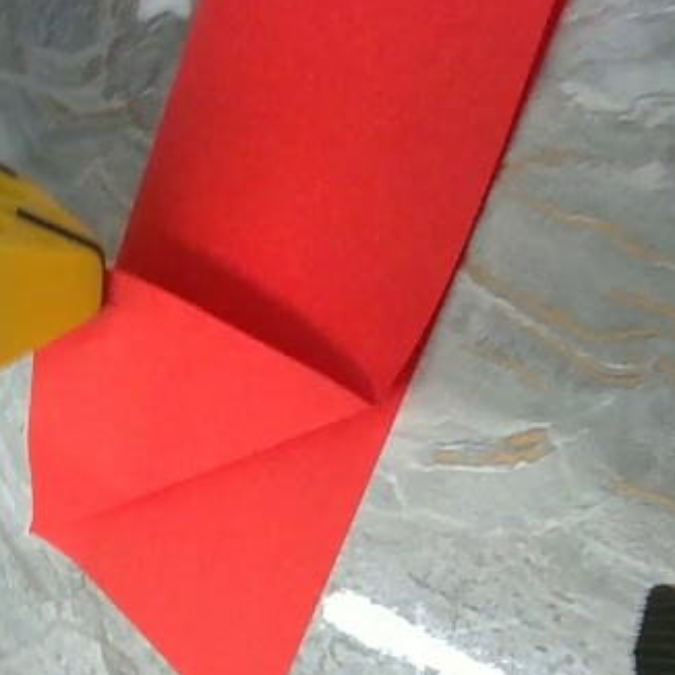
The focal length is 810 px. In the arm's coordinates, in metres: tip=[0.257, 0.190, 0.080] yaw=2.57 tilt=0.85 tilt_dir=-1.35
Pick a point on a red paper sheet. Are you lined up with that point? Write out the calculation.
Red paper sheet: pixel (382, 3)
Spot straight below the gripper: (542, 550)
Offset right in the picture ≈ -0.025 m
Offset up in the picture ≈ 0.110 m
Picture right, in the arm's axes = (cos(yaw), sin(yaw)) = (cos(2.57), sin(2.57)) = (-0.841, 0.541)
Picture up, in the arm's axes = (-sin(yaw), cos(yaw)) = (-0.541, -0.841)
Move = offset right · picture right + offset up · picture up = -0.025 · (-0.841, 0.541) + 0.110 · (-0.541, -0.841) = (-0.038, -0.106) m
Goal = tip + move = (0.257, 0.190) + (-0.038, -0.106) = (0.219, 0.084) m
Distance to move = √((-0.038)² + (-0.106)²) = 0.113 m
Lined up (within 0.02 m)? 0.113 ≥ 0.02, so no
